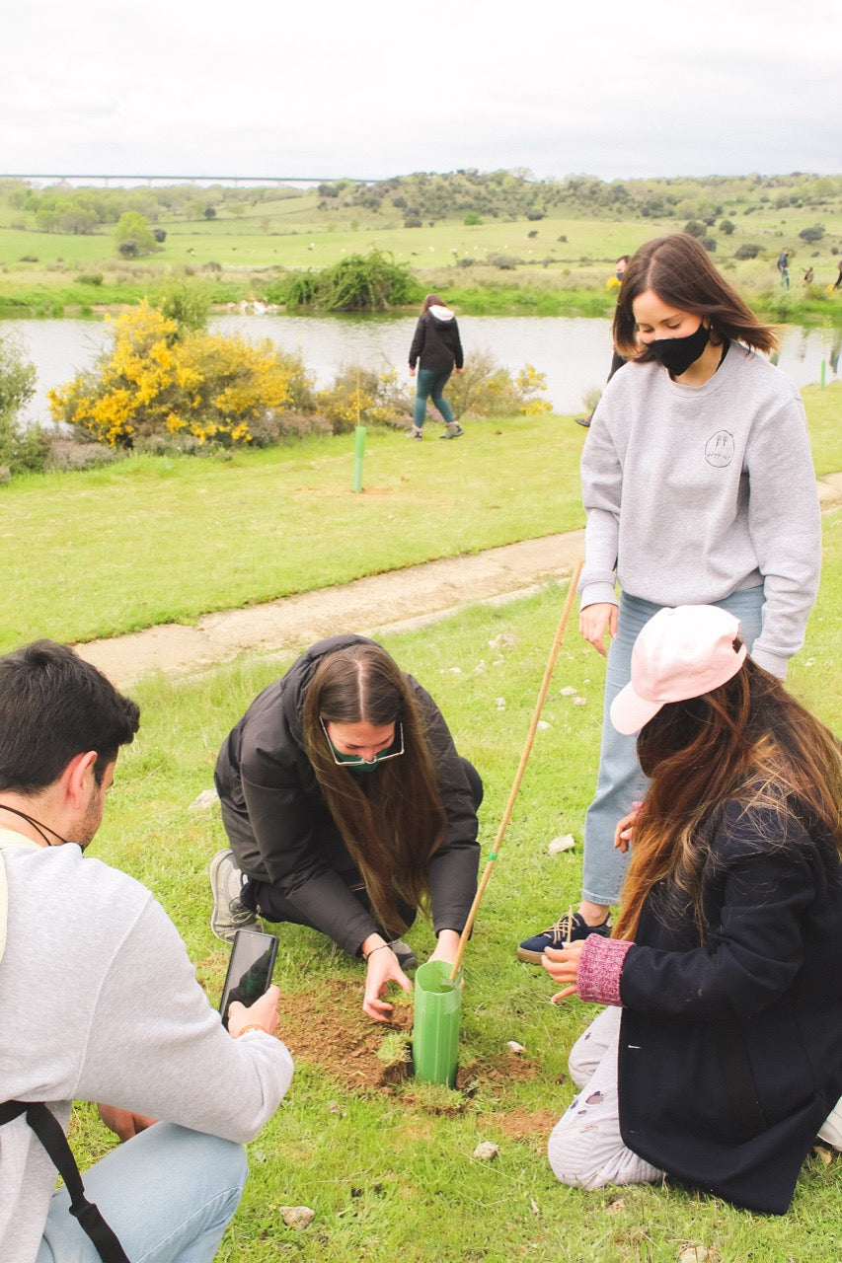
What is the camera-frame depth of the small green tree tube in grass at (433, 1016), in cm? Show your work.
Edges: (439, 960), (434, 1084)
Real size across the view ~ 31.9 cm
Apparent size = sqrt((439 - 434)**2 + (1084 - 960)**2) = 124 px
Focal length ~ 1020 px
Depth = focal length * real size / apparent size = 1020 * 31.9 / 124 = 262.4 cm
